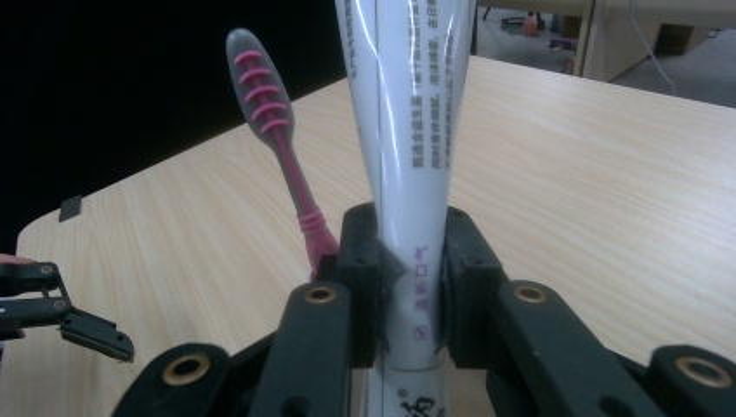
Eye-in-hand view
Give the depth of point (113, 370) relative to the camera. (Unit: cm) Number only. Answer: 24.6
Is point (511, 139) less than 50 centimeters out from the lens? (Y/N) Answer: Y.
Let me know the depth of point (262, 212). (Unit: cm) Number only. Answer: 34.3
